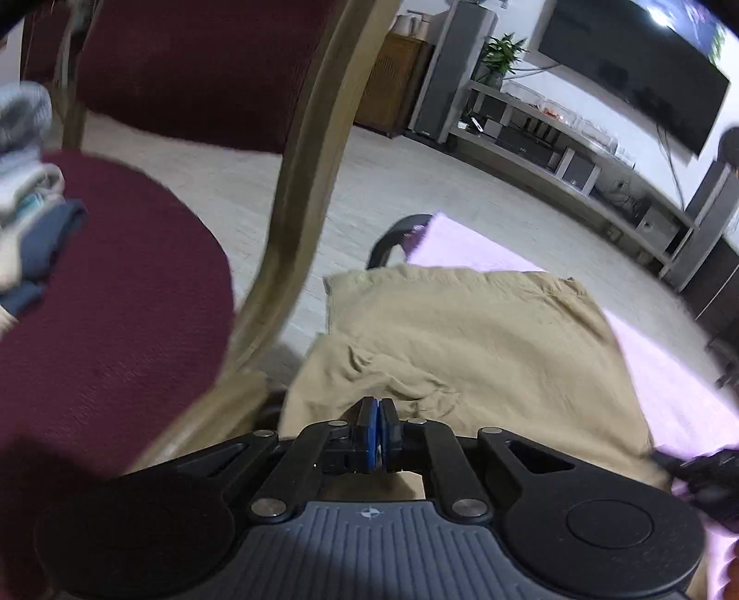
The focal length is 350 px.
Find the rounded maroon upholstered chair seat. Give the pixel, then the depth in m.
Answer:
(115, 300), 0.110 m

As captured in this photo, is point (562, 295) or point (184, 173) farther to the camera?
point (184, 173)

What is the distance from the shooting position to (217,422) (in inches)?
5.11

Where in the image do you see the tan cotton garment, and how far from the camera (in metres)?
(462,333), 0.206 metres

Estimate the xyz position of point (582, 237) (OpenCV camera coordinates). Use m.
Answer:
(1.177, -0.489, 1.615)

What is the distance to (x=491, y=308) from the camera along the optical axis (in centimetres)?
22.4

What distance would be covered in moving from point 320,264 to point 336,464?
2.719 feet

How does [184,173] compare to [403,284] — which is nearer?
[403,284]

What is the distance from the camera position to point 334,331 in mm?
188

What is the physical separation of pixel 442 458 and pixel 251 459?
0.047 meters

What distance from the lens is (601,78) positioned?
1.281 metres

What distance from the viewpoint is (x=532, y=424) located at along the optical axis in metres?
0.175

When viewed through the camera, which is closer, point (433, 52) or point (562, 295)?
point (562, 295)

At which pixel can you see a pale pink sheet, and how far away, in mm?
(467, 244), 295 mm

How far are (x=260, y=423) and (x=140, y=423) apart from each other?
0.058 meters

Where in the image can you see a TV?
(647, 64)

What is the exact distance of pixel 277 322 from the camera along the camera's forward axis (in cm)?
17.8

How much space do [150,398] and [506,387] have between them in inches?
7.06

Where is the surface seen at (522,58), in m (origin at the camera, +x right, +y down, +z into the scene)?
(0.902, -1.591, 1.436)

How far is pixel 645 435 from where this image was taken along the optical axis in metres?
0.182

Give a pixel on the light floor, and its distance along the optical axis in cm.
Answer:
[415,184], 137.8 cm

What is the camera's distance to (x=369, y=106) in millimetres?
1701
